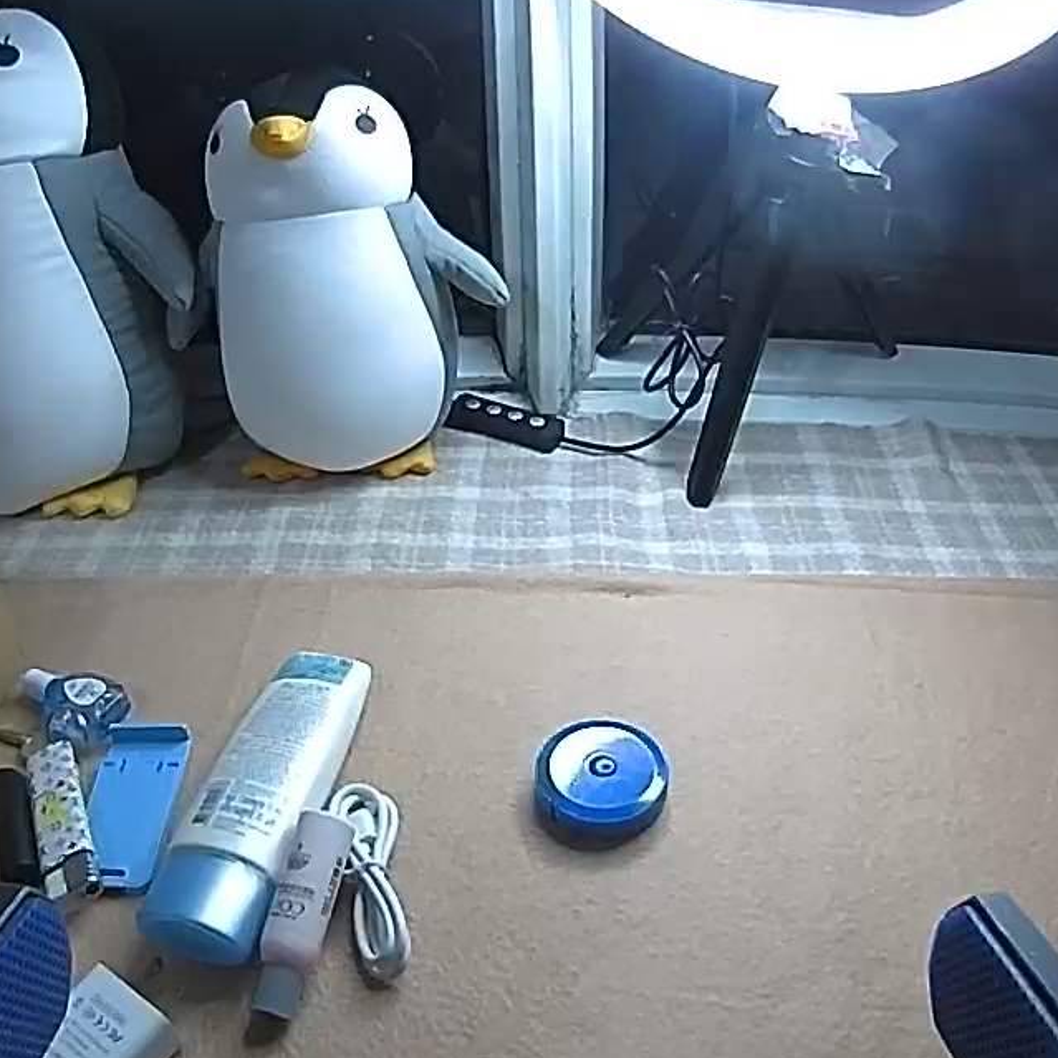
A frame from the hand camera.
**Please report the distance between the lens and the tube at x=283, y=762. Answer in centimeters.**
around 36.4 centimeters

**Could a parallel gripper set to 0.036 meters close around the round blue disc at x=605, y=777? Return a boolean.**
false

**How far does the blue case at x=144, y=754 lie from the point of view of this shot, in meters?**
around 0.399 meters

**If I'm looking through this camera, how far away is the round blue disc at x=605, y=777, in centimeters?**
around 37.2 centimeters

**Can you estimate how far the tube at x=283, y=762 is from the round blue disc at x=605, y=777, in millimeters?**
around 118 millimeters

